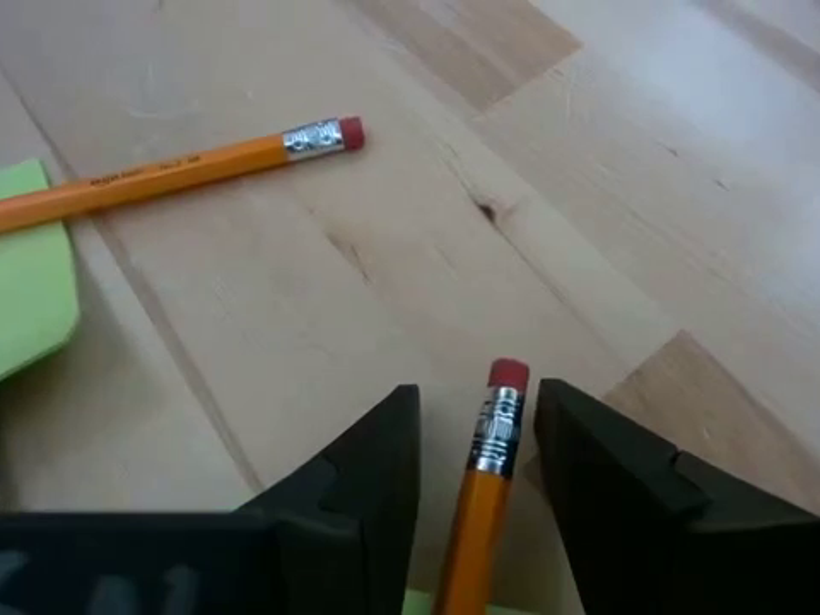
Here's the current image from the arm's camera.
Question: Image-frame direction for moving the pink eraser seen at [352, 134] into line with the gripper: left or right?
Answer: Right

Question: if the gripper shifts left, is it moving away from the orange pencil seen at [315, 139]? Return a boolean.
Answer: False

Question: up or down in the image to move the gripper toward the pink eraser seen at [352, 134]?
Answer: Up

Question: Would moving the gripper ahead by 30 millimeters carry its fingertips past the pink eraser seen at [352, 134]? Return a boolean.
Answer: False

